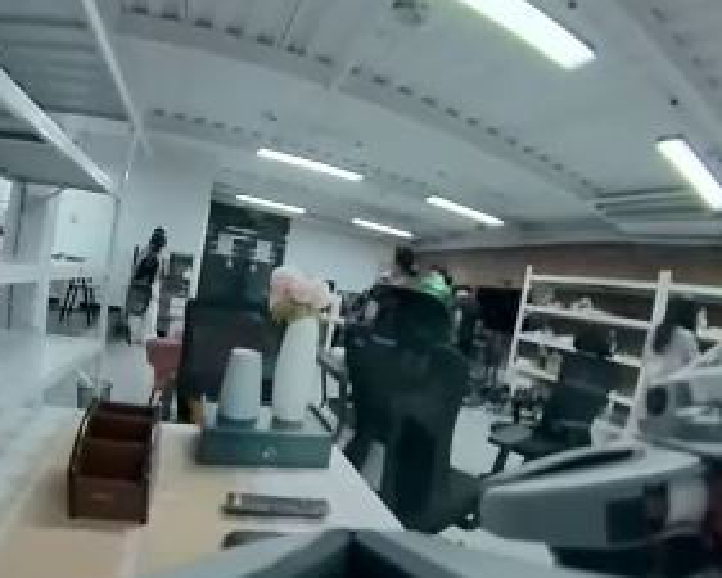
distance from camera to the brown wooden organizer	0.4 metres.
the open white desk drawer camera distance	Not in this picture.
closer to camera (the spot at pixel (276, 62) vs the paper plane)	Not in this picture.
